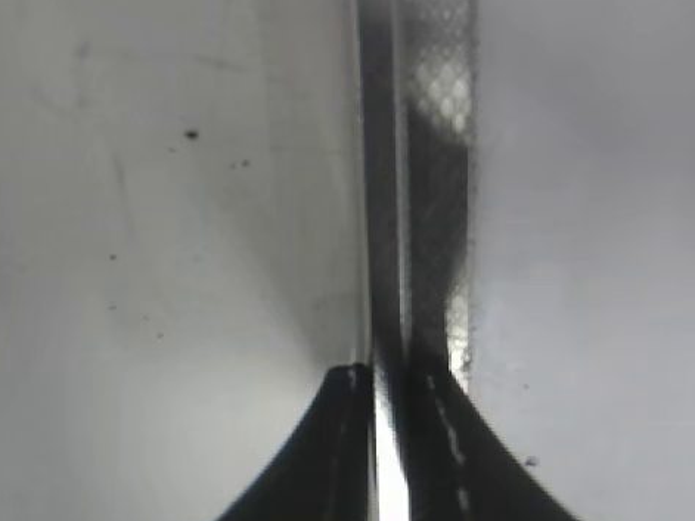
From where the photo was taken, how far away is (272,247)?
12.1cm

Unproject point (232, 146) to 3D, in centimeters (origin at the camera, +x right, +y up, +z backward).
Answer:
(-1.8, 1.8, -11.3)

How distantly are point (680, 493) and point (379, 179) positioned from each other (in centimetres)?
8.7

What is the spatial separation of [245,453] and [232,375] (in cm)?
1.7

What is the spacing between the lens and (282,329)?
0.126m

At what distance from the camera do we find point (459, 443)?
3.59 inches

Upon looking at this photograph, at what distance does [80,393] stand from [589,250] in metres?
0.091

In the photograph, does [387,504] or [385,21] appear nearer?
[385,21]

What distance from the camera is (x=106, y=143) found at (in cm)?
11.2

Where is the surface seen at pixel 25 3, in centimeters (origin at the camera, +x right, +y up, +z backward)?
(-4.5, 3.6, -10.3)

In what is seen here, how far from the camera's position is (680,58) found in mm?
111

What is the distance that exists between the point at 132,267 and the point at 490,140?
0.203 ft

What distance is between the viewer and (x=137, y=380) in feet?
0.423

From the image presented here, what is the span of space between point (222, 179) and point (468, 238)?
41 millimetres

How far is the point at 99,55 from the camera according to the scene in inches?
4.19

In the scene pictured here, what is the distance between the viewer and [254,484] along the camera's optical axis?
84 millimetres

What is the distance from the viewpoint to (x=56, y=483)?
13.6cm

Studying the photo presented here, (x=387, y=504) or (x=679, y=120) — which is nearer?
(x=679, y=120)

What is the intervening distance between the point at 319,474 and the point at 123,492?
0.222ft

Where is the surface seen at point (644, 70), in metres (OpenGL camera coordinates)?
(0.046, 0.030, -0.111)

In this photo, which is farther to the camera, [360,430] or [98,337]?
[98,337]
